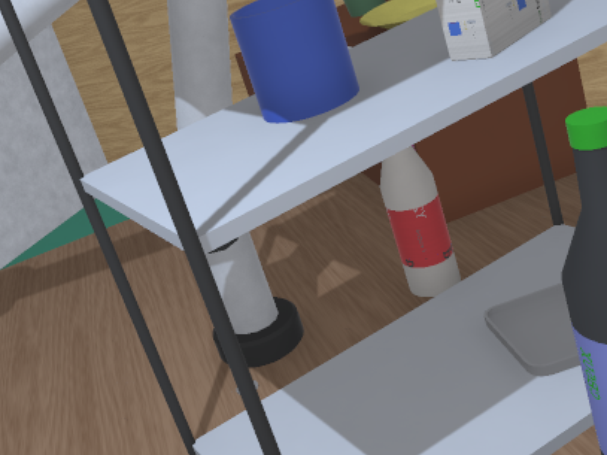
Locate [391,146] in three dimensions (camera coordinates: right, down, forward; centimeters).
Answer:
(5.9, -5.6, 59.3)

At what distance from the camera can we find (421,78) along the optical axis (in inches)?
27.29

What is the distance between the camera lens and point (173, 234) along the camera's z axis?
55.3 cm

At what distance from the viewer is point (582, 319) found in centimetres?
61.2

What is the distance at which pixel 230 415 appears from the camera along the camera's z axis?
2.981 feet

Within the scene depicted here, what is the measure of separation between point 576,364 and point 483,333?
107mm

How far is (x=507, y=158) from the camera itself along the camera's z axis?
116.7cm

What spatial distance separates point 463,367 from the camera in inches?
33.77

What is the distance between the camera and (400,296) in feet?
3.401

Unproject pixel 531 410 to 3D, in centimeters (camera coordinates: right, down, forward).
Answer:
(19.5, 15.9, 77.7)

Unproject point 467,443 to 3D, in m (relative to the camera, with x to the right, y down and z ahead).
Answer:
(0.138, 0.186, 0.760)

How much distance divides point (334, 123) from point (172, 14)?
0.276m

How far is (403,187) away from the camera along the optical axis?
95.9cm

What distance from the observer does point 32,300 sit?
4.420 feet
